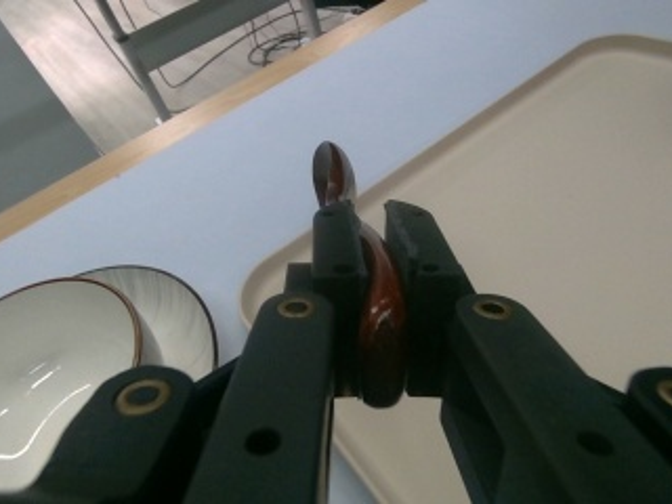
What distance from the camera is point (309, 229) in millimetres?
295

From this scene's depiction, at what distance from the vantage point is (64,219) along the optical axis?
39.5 cm

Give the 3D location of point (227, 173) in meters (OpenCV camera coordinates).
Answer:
(-0.092, -0.067, 0.387)

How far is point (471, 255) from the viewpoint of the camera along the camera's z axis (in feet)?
0.872

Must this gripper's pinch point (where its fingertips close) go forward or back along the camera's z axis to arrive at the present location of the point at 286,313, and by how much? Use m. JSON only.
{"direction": "back", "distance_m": 0.031}

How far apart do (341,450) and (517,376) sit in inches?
6.22

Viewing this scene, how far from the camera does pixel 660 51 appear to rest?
0.349 m

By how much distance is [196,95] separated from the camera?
2065mm

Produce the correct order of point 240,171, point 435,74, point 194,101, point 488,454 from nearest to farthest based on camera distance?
point 488,454 → point 240,171 → point 435,74 → point 194,101

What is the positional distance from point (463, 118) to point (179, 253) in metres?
0.241

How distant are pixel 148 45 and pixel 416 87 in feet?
4.961

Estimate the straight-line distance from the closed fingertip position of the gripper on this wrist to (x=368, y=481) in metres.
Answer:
0.127

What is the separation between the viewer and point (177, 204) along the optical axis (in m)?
0.371

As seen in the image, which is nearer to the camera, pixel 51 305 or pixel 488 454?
pixel 488 454

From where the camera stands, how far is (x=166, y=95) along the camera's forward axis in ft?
6.981

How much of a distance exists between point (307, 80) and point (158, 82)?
81.47 inches

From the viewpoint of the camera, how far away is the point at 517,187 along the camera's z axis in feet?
0.961

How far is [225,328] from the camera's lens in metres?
0.274

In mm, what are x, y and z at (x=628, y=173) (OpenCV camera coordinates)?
(181, -49, 279)

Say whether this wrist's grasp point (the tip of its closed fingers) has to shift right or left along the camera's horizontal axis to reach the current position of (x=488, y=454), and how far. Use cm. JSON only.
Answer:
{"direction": "right", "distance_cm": 1.8}

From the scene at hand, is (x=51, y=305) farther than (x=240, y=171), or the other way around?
(x=240, y=171)

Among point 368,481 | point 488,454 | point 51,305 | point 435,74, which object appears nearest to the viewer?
point 488,454

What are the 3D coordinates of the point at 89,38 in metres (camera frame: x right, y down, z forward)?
(-1.615, -1.395, 2.970)

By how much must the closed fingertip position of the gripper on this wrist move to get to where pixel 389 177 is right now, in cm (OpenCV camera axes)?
(3.2, -4.7, 20.7)

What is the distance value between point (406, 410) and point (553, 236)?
13.3 centimetres
